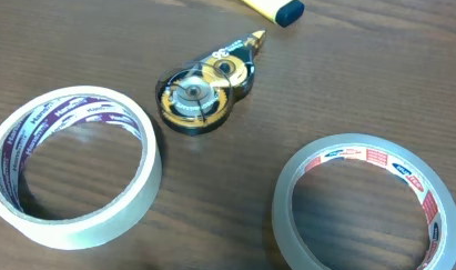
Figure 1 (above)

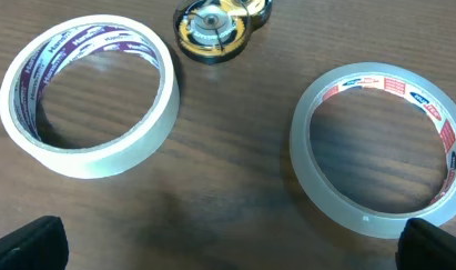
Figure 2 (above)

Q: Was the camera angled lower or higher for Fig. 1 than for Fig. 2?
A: higher
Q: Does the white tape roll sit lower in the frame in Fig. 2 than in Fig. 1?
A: no
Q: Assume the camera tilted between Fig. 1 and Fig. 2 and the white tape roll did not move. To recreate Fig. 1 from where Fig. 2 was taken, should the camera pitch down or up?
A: up
